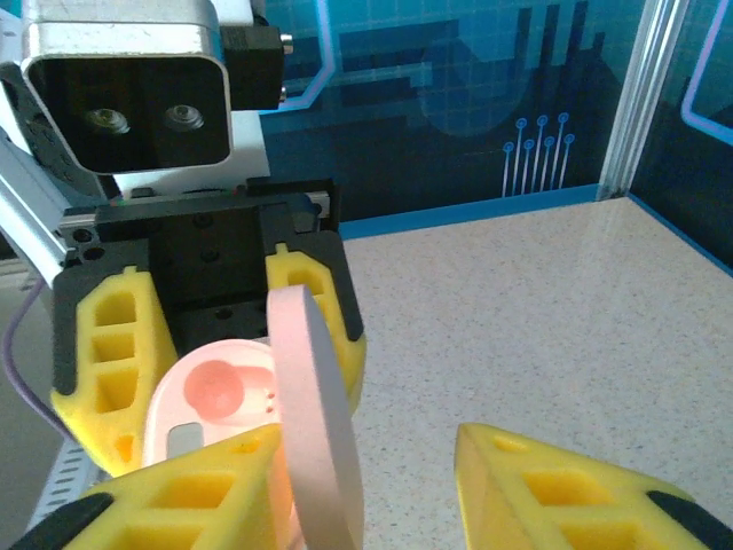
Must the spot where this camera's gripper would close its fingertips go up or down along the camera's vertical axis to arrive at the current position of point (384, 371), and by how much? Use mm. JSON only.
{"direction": "down", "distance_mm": 73}

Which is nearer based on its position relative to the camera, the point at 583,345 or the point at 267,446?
the point at 267,446

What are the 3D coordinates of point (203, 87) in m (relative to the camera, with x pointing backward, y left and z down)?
(-0.108, 0.040, -0.047)

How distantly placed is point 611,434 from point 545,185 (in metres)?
0.526

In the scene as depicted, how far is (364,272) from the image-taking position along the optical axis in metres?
0.678

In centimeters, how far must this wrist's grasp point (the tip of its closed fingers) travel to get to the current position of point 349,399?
3.7

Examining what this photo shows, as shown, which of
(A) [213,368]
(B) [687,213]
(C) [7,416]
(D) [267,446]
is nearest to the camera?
(D) [267,446]

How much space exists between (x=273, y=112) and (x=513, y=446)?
2.272ft

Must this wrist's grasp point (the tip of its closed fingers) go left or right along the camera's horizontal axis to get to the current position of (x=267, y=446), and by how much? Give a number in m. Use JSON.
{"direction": "left", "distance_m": 0.019}

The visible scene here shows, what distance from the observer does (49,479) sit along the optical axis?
450 mm

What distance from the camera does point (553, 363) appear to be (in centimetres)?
51.5

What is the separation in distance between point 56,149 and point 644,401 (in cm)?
55.0

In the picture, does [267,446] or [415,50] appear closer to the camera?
[267,446]

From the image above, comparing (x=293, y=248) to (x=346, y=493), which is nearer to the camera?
(x=346, y=493)

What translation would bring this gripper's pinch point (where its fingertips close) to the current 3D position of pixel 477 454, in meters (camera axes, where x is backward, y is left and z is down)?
(0.017, -0.017, -0.005)

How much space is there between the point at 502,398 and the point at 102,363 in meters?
0.437

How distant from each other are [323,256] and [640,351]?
506 mm

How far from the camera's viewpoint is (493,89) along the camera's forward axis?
716 mm

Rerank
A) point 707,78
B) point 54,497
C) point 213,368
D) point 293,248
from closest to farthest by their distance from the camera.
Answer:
1. point 213,368
2. point 293,248
3. point 54,497
4. point 707,78

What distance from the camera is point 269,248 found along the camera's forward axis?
144 mm

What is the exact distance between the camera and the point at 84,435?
0.365 feet

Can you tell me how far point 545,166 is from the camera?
815 millimetres

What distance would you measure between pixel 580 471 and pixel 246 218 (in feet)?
0.413

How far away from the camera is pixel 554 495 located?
7.1 cm

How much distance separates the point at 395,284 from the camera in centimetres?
65.0

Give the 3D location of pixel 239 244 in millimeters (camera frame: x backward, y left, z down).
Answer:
(-162, 46, -13)

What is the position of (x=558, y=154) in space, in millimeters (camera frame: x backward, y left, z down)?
(-803, -342, -226)
